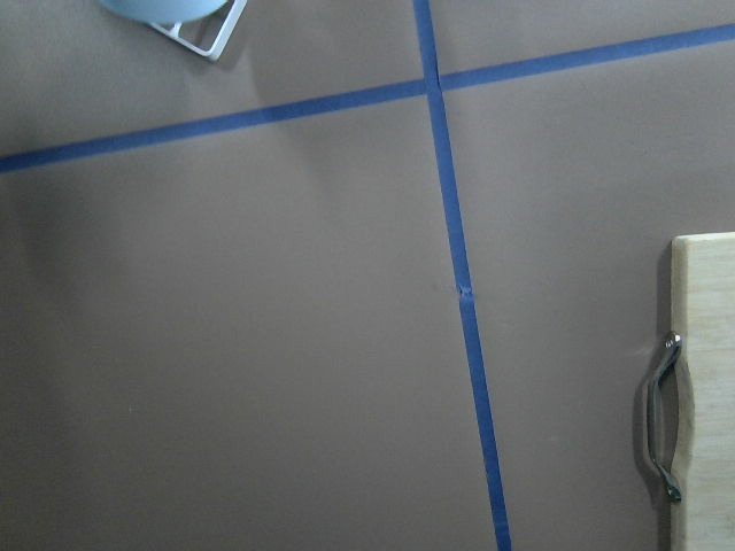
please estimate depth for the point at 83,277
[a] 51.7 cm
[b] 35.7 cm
[b]
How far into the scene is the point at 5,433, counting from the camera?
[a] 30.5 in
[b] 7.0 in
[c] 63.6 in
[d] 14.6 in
[d]
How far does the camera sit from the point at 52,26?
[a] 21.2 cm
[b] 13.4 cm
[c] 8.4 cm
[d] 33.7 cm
[d]
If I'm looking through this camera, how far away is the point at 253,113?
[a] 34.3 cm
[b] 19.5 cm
[a]
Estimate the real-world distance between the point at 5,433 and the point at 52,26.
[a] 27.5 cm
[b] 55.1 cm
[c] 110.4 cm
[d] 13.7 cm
[a]
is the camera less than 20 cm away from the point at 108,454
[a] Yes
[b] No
[b]
